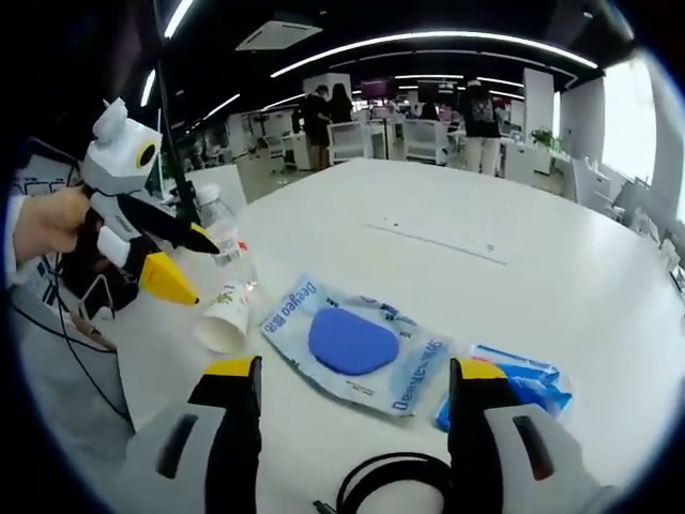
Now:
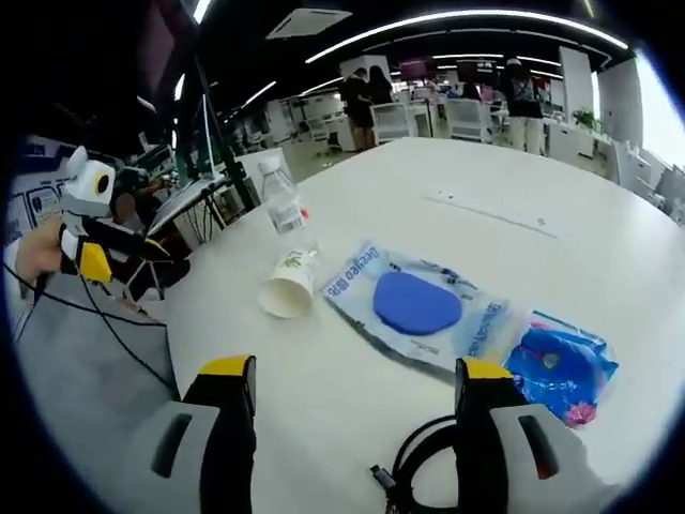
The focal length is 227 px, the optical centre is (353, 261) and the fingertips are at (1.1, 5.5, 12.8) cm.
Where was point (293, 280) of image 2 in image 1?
[223, 318]
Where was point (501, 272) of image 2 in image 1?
[444, 305]
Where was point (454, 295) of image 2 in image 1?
[391, 332]
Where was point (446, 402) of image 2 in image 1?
[384, 441]
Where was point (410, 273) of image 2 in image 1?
[347, 309]
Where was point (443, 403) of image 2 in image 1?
[381, 442]
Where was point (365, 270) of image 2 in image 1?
[301, 306]
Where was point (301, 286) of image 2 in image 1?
[231, 324]
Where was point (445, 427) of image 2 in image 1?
[385, 465]
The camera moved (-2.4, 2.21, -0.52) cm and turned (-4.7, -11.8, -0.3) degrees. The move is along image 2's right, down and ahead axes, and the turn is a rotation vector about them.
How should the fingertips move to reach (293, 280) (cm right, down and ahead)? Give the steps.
In image 1: (223, 318)
Lens distortion: too large to triangulate
Depth by eye ~ 25.0 cm
Right of the camera ~ -6.8 cm
Down from the camera ~ 2.2 cm
From the fingertips = (right, down, depth) - fingertips = (-6.8, 2.2, 25.0) - (1.1, 5.5, 12.8) = (-7.9, -3.3, 12.2) cm
If I closed now, would that point be between the fingertips? no
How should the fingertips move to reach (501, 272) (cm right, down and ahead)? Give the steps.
In image 1: (444, 305)
Lens distortion: too large to triangulate
Depth by eye ~ 25.7 cm
Right of the camera ~ 19.8 cm
Down from the camera ~ 1.5 cm
From the fingertips = (right, down, depth) - fingertips = (19.8, 1.5, 25.7) - (1.1, 5.5, 12.8) = (18.7, -4.0, 12.9) cm
If I closed now, would that point be between the fingertips? no
